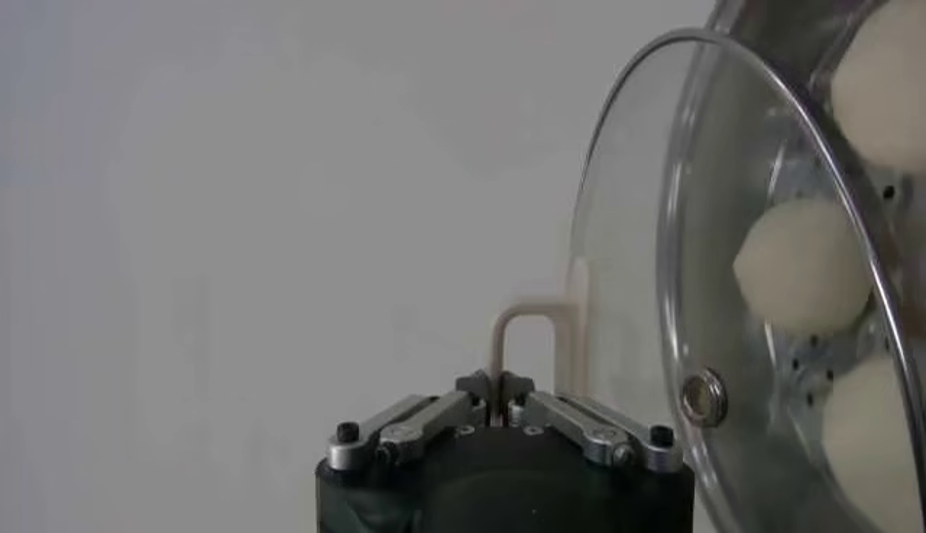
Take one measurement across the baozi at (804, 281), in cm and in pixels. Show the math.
Actual span ≈ 7.2 cm
Edge pixels: (777, 205), (824, 334)
Span in the image = √((824 − 777)² + (334 − 205)²) = 137 px
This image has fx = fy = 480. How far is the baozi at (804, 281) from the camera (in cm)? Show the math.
Depth = focal length × actual span ÷ span in the image = 480 × 7.2 ÷ 137 = 25.2 cm
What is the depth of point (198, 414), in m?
0.571
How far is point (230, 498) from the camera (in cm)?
57.3
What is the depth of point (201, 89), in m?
0.558
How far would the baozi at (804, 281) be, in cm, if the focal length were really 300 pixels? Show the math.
Depth = focal length × actual span ÷ span in the image = 300 × 7.2 ÷ 137 = 15.8 cm
